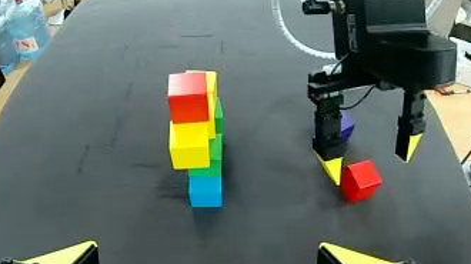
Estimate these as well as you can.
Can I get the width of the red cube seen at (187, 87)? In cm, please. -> 2.9
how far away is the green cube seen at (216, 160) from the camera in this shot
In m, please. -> 0.259
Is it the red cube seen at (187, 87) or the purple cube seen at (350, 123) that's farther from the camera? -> purple cube
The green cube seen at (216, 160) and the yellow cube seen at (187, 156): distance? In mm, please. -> 33
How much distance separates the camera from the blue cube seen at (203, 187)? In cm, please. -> 27.2
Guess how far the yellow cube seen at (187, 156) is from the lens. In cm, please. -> 23.6
